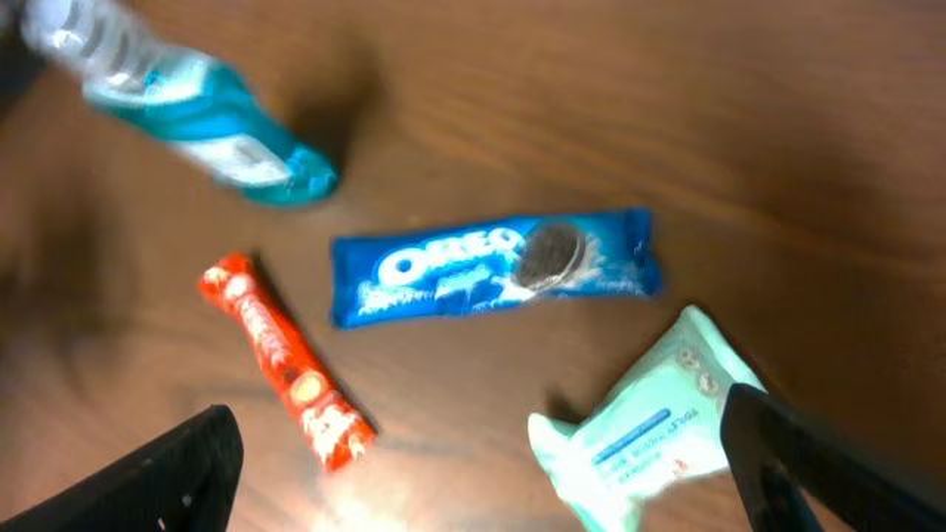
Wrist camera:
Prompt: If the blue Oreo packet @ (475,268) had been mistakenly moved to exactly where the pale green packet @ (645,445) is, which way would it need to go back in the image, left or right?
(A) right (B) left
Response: (B)

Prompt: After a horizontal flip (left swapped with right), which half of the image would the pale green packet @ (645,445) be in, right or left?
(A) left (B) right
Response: (A)

